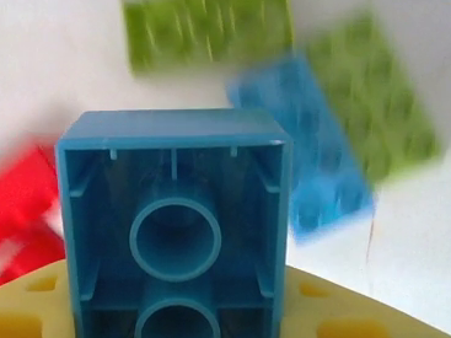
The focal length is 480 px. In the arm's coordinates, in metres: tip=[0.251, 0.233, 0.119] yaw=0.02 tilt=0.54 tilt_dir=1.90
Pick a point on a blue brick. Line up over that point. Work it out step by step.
Blue brick: pixel (173, 194)
Going straight down, the gripper lands at: (180, 293)
Gap right in the image: about 0.004 m
Gap up in the image: about 0.022 m
Image right, in the arm's axes = (cos(yaw), sin(yaw)) = (cos(0.02), sin(0.02)) = (1.000, 0.020)
Image up, in the arm's axes = (-sin(yaw), cos(yaw)) = (-0.020, 1.000)
Move = gap right * image right + gap up * image up = 0.004 * (1.000, 0.020) + 0.022 * (-0.020, 1.000) = (0.004, 0.022) m
Goal = tip + move = (0.251, 0.233) + (0.004, 0.022) = (0.255, 0.255) m
Length of the move = sqrt(0.004^2 + 0.022^2) = 0.022 m
Lined up before the move (within 0.02 m)? 0.022 >= 0.02, so no
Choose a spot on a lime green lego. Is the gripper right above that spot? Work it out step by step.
Lime green lego: pixel (392, 138)
Going straight down, the gripper lands at: (180, 293)
Gap right in the image: about 0.064 m
Gap up in the image: about 0.032 m
Image right, in the arm's axes = (cos(yaw), sin(yaw)) = (cos(0.02), sin(0.02)) = (1.000, 0.020)
Image up, in the arm's axes = (-sin(yaw), cos(yaw)) = (-0.020, 1.000)
Move = gap right * image right + gap up * image up = 0.064 * (1.000, 0.020) + 0.032 * (-0.020, 1.000) = (0.063, 0.033) m
Goal = tip + move = (0.251, 0.233) + (0.063, 0.033) = (0.314, 0.266) m
Length of the move = sqrt(0.063^2 + 0.033^2) = 0.071 m
Lined up (within 0.02 m)? 0.071 >= 0.02, so no
